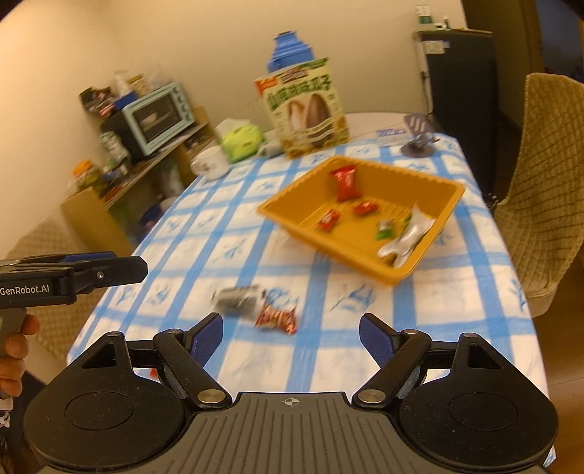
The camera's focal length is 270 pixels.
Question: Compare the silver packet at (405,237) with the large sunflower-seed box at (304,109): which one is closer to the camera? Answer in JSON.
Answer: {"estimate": "silver packet"}

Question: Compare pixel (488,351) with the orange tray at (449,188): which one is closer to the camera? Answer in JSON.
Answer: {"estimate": "pixel (488,351)"}

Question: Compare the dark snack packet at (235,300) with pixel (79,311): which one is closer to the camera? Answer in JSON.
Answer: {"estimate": "dark snack packet at (235,300)"}

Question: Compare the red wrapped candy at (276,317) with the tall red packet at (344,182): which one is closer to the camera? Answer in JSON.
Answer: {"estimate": "red wrapped candy"}

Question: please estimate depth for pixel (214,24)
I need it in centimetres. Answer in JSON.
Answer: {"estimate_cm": 102.2}

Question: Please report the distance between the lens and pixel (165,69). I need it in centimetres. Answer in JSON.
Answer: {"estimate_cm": 124.0}

